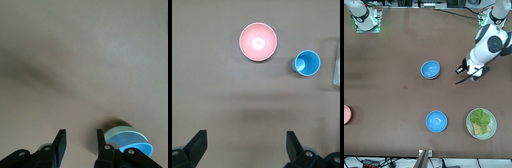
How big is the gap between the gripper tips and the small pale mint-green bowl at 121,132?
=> 18.2 cm in a straight line.
